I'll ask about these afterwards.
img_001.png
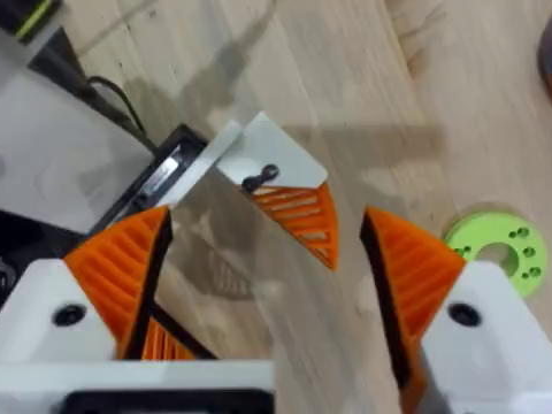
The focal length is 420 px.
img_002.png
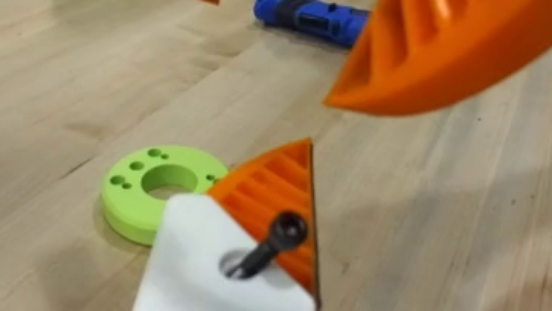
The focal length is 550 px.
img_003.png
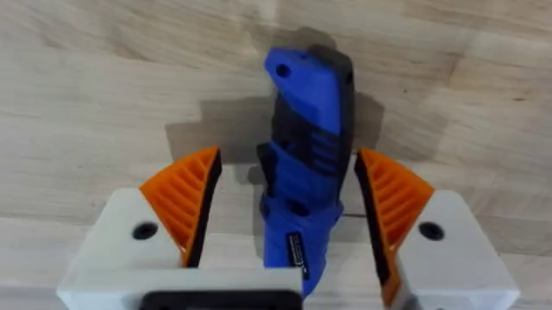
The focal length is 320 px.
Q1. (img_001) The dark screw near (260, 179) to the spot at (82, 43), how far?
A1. About 265mm.

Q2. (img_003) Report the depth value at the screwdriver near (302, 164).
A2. About 188mm.

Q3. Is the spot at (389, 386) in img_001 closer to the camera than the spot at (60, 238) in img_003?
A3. No.

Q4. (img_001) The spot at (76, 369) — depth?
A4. About 95mm.

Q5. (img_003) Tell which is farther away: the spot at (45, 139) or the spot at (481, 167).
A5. The spot at (481, 167).

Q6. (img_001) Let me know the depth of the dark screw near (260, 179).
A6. About 223mm.

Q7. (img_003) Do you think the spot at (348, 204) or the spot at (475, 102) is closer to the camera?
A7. The spot at (475, 102).

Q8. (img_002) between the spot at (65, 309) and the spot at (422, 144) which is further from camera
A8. The spot at (422, 144).

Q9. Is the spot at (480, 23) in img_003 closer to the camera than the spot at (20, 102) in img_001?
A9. No.

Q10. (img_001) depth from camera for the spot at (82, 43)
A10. About 375mm.

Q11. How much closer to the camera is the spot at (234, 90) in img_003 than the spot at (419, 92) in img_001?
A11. 188mm.

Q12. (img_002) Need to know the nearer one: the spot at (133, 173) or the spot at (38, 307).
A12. The spot at (38, 307).

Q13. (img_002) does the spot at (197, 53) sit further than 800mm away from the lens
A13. No.

